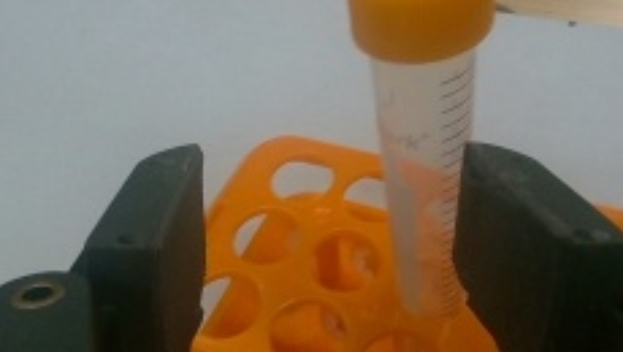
Q1. Depth-wise, which is further back, the orange-capped tube seen at x=421, y=131 or the spot at x=117, y=9?
A1. The spot at x=117, y=9

Q2. camera to the spot at x=480, y=6 distance pls
A2. Around 0.081 meters

Q3. Can you tell how far the spot at x=348, y=293 is from the camera?
A3. Around 0.142 meters

Q4. what's the real distance the orange-capped tube seen at x=421, y=131 to the spot at x=480, y=6
A4. Around 0.018 meters

Q5. Now find how far the spot at x=177, y=274 is from the spot at x=329, y=169.
A5. Around 0.093 meters

Q6. Depth check: which is nearer the camera, the spot at x=177, y=274 or the spot at x=329, y=169?
A6. The spot at x=177, y=274

Q7. Tell me the distance between the camera and the spot at x=77, y=128.
A7. Around 0.274 meters

